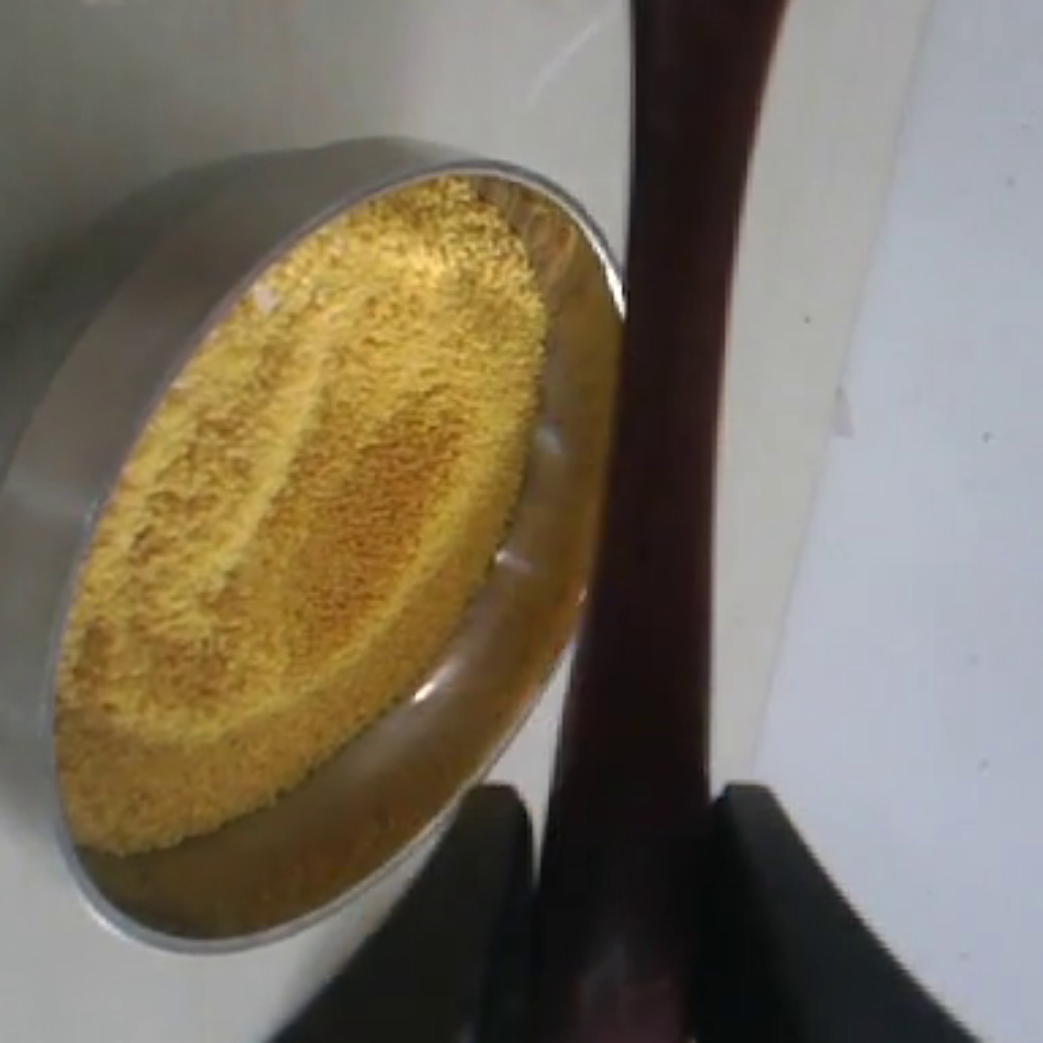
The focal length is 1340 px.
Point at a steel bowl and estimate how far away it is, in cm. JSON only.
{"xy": [71, 373], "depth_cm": 17.5}
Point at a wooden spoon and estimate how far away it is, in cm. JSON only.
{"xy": [615, 911], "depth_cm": 10.5}
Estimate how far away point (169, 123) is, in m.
0.231
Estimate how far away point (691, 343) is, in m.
0.109
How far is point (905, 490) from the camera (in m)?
0.551
